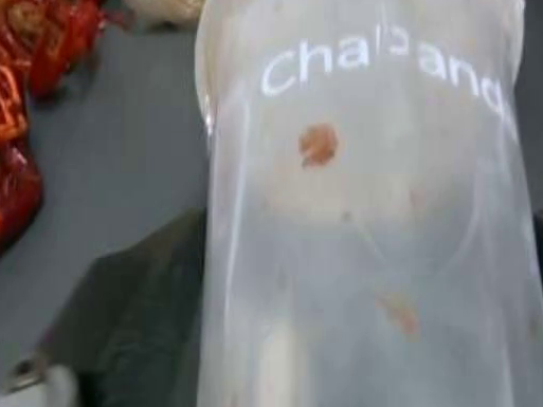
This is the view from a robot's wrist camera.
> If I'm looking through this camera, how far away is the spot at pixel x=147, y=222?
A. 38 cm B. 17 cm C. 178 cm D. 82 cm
B
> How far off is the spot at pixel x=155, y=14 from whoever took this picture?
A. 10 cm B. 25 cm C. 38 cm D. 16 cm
B
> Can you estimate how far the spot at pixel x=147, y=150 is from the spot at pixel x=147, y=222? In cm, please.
3 cm.
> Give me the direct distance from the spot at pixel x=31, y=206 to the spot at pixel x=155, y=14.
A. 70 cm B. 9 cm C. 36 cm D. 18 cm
B
